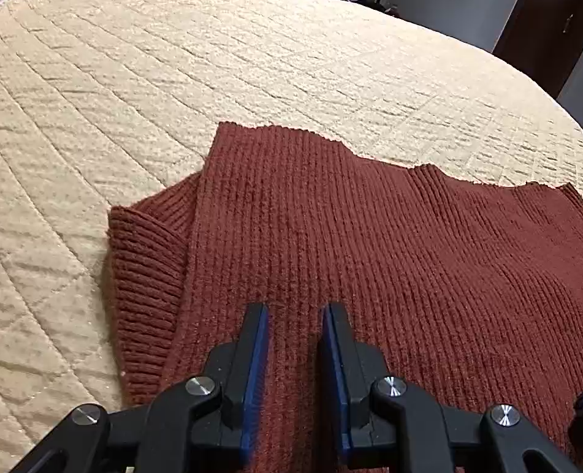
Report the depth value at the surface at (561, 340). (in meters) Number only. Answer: 0.150
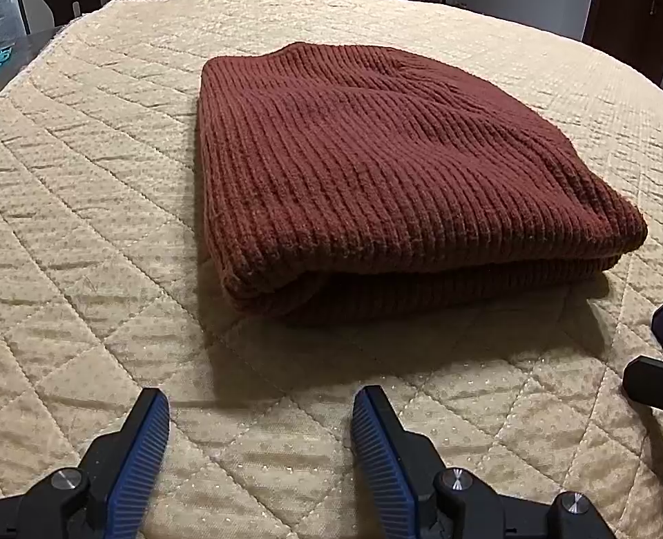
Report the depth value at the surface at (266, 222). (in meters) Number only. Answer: 0.121
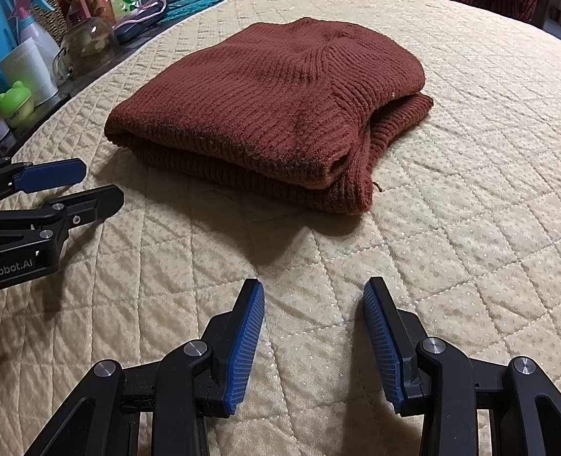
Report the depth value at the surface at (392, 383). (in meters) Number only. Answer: 0.072
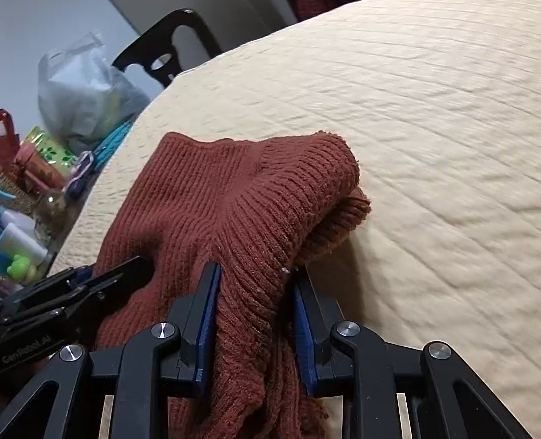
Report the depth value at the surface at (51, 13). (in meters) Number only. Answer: 0.749
